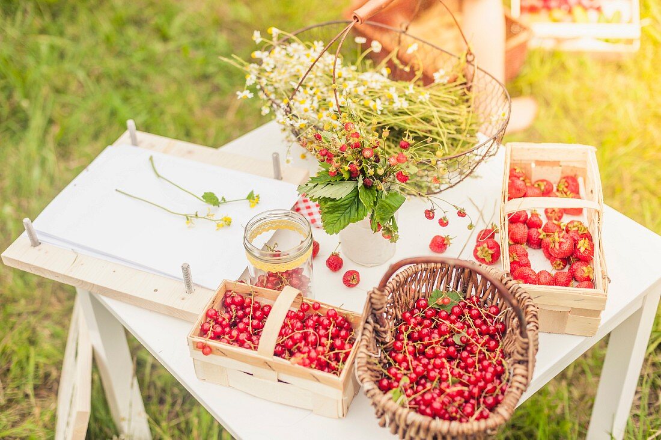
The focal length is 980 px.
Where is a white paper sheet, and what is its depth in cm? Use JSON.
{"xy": [152, 225], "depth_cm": 128.7}
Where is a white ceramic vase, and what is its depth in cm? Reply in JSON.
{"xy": [365, 244], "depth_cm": 124.4}
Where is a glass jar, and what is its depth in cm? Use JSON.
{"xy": [279, 250], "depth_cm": 123.8}
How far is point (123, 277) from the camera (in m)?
1.230
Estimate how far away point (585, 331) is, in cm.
116.6
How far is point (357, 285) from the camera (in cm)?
124.4
